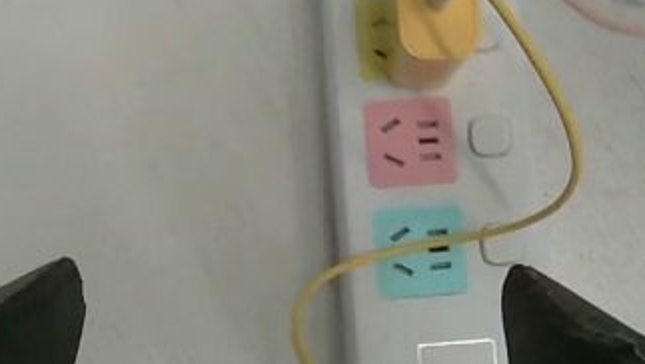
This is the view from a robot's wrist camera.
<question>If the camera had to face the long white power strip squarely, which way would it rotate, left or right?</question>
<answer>right</answer>
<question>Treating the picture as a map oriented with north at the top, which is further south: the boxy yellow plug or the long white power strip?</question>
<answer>the long white power strip</answer>
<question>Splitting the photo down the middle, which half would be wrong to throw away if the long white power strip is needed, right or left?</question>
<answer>right</answer>
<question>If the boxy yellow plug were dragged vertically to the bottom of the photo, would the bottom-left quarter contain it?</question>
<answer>no</answer>
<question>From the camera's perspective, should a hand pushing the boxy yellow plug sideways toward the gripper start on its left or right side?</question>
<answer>right</answer>
